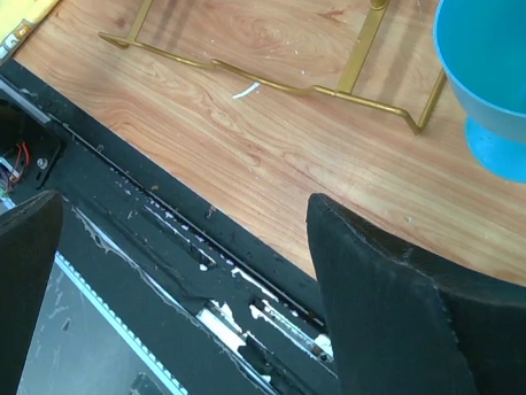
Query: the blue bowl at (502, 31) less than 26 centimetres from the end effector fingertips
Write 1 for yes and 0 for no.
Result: 1
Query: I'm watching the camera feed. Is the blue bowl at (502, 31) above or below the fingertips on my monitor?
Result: above
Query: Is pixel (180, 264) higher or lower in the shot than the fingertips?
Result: lower
